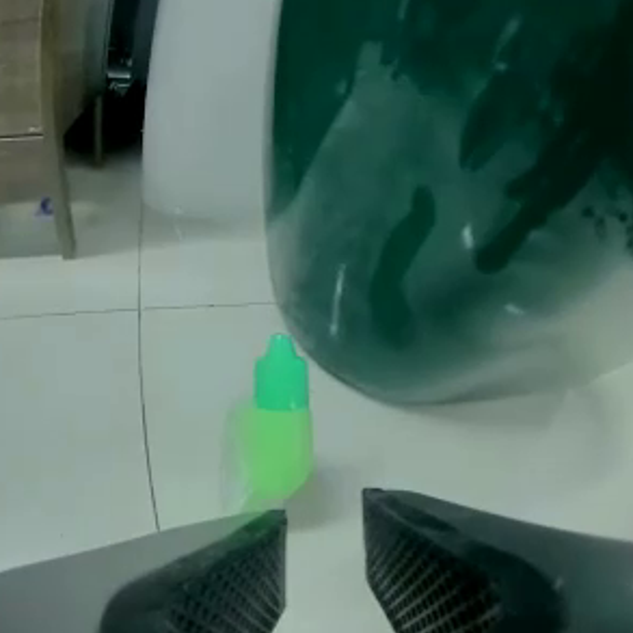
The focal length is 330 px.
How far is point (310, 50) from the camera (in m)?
0.202
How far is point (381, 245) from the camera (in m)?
0.279
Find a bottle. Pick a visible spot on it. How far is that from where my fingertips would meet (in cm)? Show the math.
Where the fingertips would meet: at (344, 489), depth ≈ 11.0 cm
Bottle: at (273, 428), depth ≈ 17.1 cm
Ahead = object depth − fingertip depth = 17.1 − 11.0 = 6.1 cm
Right of the fingertips ≈ -3.4 cm
Down from the fingertips ≈ -0.5 cm
Distance = √(ahead² + right² + down²) = √(6.1² + (-3.4)² + (-0.5)²) = 7.0 cm
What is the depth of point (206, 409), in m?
0.365
